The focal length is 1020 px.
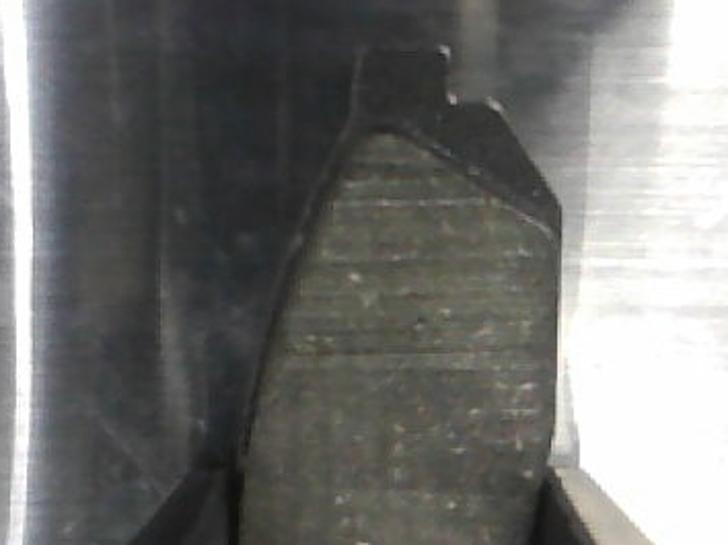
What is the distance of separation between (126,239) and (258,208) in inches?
0.68

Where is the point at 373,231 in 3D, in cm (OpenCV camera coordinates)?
(0.1, -0.4, 10.3)

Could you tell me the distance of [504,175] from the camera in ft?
0.339

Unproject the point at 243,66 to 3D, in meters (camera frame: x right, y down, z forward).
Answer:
(-0.014, -0.025, 0.123)

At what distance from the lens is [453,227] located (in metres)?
0.103

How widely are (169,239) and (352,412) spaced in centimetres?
4.0

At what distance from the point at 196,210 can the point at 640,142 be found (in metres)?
0.056

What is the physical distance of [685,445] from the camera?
5.70 inches

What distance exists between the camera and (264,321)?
0.444 feet

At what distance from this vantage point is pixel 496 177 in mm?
103

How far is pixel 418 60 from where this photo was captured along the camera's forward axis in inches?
4.89

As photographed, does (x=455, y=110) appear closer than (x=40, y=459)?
Yes

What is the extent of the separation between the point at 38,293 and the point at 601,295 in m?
0.074

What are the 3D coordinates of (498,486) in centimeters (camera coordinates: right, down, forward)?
(1.4, 2.3, 10.7)

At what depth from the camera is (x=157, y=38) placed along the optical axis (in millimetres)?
118

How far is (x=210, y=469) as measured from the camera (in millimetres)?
116

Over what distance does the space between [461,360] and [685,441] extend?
0.181ft

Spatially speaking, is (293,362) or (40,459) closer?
(293,362)

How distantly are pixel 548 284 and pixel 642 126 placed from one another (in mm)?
30

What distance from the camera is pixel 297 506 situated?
4.18 inches
